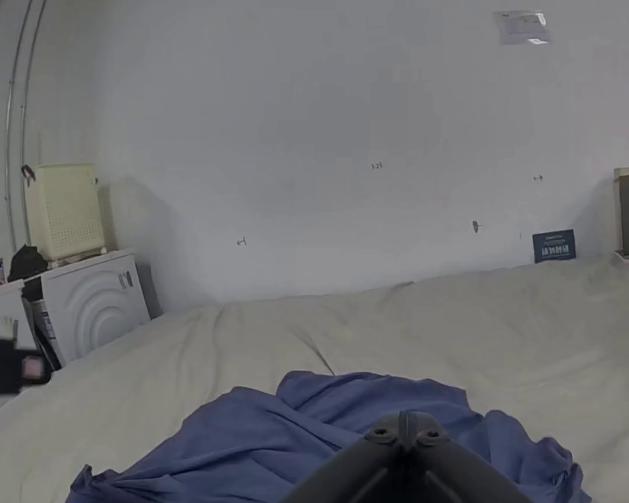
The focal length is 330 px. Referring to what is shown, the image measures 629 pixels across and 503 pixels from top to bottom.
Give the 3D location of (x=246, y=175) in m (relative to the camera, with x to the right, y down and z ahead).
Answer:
(-0.303, -0.326, 1.426)

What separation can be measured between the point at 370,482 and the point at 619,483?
343 mm

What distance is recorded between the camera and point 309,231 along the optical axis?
136.2cm

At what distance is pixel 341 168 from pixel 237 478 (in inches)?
44.13

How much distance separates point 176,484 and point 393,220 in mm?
1099

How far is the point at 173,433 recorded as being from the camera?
1.652 feet

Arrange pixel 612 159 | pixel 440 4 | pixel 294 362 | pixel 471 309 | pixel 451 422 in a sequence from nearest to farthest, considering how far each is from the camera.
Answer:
pixel 451 422 → pixel 294 362 → pixel 471 309 → pixel 612 159 → pixel 440 4

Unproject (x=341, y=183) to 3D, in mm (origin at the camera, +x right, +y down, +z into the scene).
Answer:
(99, -267, 1290)

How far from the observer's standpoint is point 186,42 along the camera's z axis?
57.25 inches

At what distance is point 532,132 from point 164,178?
166.7cm

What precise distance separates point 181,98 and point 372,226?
3.761 feet

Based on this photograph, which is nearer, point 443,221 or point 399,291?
point 399,291

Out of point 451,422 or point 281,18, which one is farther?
point 281,18

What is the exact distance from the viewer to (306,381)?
0.545 metres

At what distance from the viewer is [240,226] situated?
1.470m

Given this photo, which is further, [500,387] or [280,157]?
[280,157]

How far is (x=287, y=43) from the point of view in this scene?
1.284 meters

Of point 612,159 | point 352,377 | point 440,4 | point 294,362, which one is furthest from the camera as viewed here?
point 440,4

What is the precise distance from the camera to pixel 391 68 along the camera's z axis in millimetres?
1158

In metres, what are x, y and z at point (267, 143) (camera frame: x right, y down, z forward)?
(-0.214, -0.452, 1.372)

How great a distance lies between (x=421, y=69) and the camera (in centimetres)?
112.0

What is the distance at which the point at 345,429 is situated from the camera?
0.424 meters

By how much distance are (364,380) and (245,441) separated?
0.214 metres
